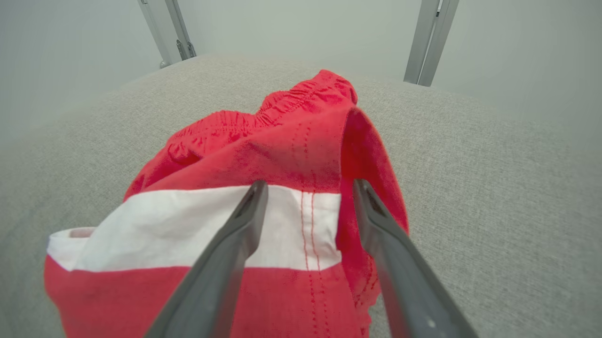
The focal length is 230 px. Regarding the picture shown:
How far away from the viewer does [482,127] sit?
0.24m

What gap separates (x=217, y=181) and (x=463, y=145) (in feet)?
0.74

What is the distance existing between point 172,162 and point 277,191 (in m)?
0.08

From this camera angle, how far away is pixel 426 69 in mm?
582

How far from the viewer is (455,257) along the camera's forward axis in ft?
0.48

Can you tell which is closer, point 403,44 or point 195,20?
point 403,44

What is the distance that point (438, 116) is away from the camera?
0.860ft

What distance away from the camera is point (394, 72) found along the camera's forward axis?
630 mm

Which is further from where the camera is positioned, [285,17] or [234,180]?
[285,17]

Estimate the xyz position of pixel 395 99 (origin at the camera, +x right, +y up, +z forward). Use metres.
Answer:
(0.120, 0.090, 0.296)

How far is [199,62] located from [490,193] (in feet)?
1.66

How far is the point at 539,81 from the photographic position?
46.3cm

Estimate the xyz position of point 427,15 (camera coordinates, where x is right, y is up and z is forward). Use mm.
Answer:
(285, 350, 515)

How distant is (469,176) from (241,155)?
187 mm

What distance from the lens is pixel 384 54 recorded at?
618 mm

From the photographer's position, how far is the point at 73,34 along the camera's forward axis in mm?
612

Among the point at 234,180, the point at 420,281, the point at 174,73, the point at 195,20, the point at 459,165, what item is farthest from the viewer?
the point at 195,20

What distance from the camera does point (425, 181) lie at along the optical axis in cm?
19.0

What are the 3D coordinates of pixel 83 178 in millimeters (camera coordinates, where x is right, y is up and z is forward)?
(-225, -9, 232)

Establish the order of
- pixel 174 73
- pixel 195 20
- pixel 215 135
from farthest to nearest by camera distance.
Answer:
1. pixel 195 20
2. pixel 174 73
3. pixel 215 135

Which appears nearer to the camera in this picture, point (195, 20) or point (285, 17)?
point (285, 17)

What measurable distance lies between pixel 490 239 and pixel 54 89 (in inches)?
39.34

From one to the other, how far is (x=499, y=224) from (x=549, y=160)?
4.27 inches
